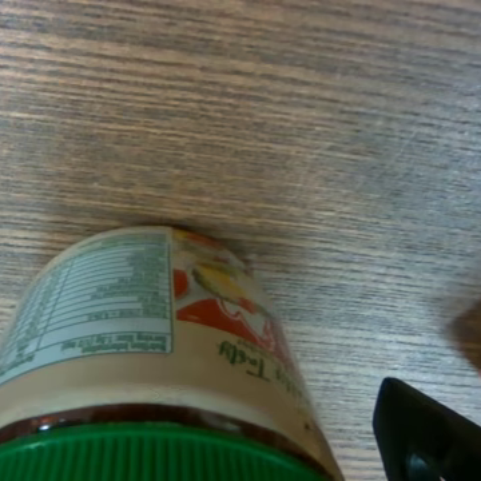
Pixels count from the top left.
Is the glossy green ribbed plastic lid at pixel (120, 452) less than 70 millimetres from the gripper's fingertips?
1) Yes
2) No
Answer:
1
